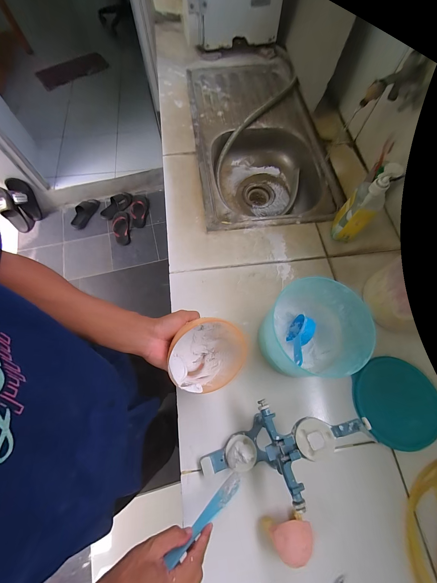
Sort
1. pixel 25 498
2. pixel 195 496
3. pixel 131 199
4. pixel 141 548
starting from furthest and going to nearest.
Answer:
pixel 131 199 > pixel 195 496 > pixel 141 548 > pixel 25 498

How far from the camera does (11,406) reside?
0.200m

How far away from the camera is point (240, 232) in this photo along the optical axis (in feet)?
1.973

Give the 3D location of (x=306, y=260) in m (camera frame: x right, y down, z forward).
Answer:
(0.219, -0.077, 0.579)

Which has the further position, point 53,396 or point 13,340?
point 53,396

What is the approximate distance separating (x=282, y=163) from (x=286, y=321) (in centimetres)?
61.2

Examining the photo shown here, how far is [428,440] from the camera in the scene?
0.427m

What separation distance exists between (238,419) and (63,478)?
286mm

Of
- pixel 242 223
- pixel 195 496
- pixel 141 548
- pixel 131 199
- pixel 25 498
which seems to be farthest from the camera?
pixel 131 199

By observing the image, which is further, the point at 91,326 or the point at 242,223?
the point at 242,223

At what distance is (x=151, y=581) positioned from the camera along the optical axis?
265mm

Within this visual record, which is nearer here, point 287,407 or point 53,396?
point 53,396

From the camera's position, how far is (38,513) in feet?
0.752

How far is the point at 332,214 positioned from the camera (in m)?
0.632

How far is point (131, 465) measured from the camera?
355 mm

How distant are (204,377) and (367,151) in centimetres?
74.1

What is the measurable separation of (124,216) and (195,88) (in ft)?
3.192

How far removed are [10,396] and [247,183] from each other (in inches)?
32.03

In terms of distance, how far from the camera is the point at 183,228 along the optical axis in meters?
0.599

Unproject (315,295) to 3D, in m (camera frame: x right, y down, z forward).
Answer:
(0.185, 0.008, 0.439)

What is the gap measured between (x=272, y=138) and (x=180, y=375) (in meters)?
0.776

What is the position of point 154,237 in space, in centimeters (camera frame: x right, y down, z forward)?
(-42.5, -35.3, 152.8)

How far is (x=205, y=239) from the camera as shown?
1.938 ft
